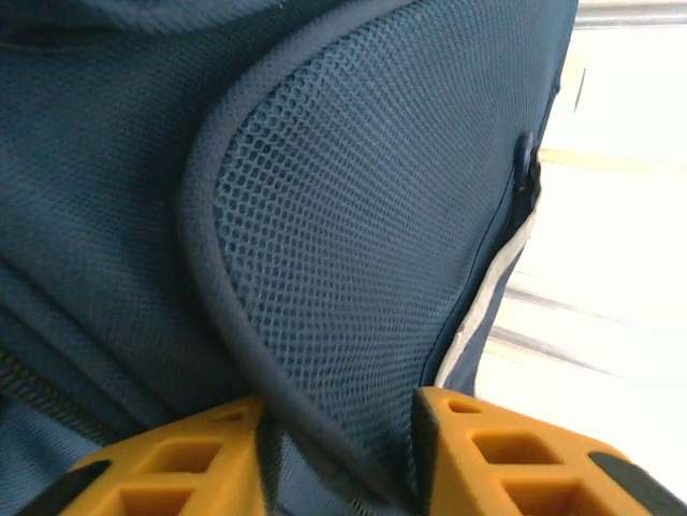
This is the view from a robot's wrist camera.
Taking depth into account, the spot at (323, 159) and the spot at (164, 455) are 5.7 cm apart.
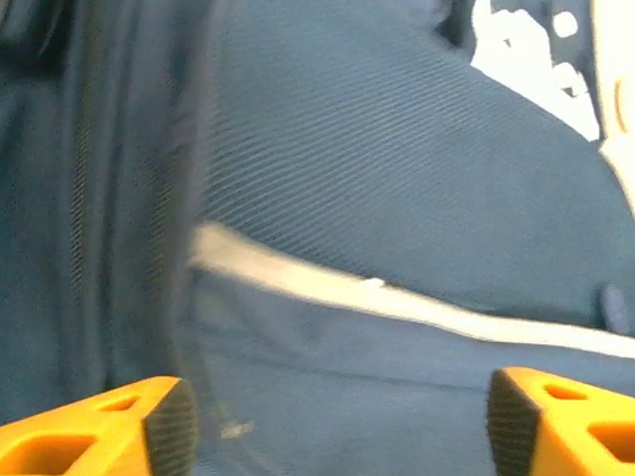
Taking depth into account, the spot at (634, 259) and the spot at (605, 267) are 2.6 cm apart.
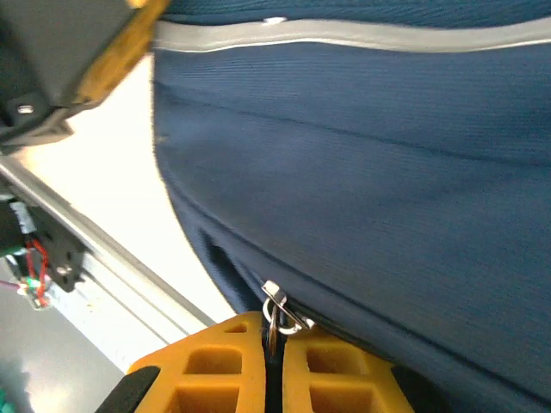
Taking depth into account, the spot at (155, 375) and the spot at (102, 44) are 8.2 cm apart.
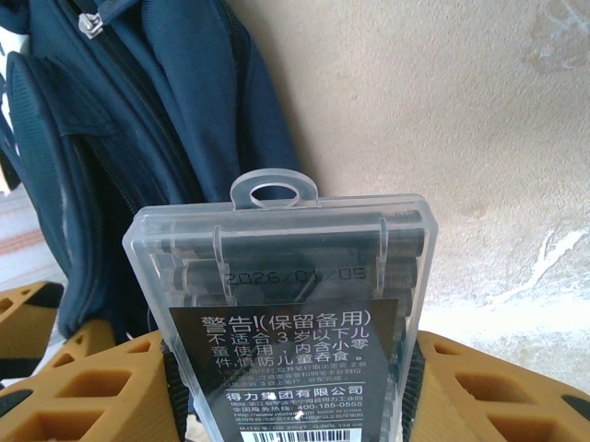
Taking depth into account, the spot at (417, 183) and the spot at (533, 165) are 4.6 cm apart.
